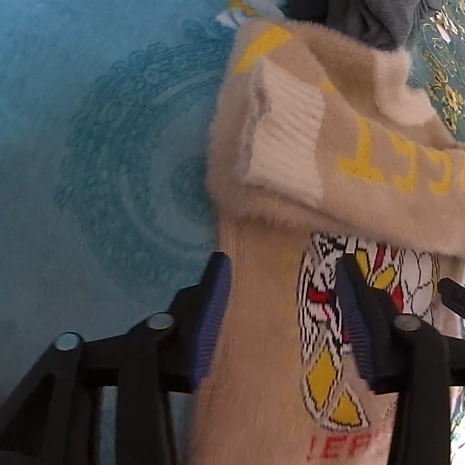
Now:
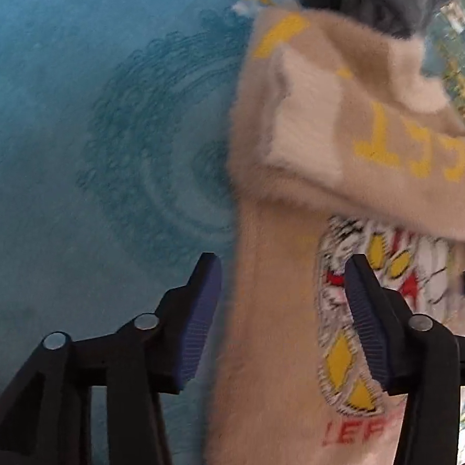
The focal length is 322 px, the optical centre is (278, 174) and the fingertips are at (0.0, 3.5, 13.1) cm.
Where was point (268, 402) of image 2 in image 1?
[251, 418]
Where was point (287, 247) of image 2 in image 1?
[268, 266]
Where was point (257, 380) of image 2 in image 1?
[239, 397]
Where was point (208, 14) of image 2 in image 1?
[191, 25]
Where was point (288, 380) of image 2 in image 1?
[271, 397]
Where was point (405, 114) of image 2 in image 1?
[390, 128]
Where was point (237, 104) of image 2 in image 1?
[217, 118]
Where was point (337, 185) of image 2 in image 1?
[319, 203]
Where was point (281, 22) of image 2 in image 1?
[263, 35]
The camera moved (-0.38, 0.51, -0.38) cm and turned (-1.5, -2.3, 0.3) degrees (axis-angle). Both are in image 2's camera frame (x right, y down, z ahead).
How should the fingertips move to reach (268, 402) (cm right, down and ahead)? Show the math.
Same point in image 1: (251, 418)
Lens distortion: too large to triangulate
Depth by eye ≈ 17.1 cm
Right of the camera ≈ -0.6 cm
Down from the camera ≈ 14.8 cm
Offset = (right, down, depth) − fingertips = (-0.6, 14.8, 17.1) − (0.0, 3.5, 13.1) = (-0.6, 11.3, 4.0) cm
Is that point where the fingertips would close? no
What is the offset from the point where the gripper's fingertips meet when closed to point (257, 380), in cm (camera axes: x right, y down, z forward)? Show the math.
Same point in image 1: (239, 397)
Lens distortion: too large to triangulate
Depth by eye ≈ 17.2 cm
Right of the camera ≈ -1.3 cm
Down from the camera ≈ 12.9 cm
Offset = (right, down, depth) − fingertips = (-1.3, 12.9, 17.2) − (0.0, 3.5, 13.1) = (-1.3, 9.4, 4.1) cm
Is that point where the fingertips would close? no
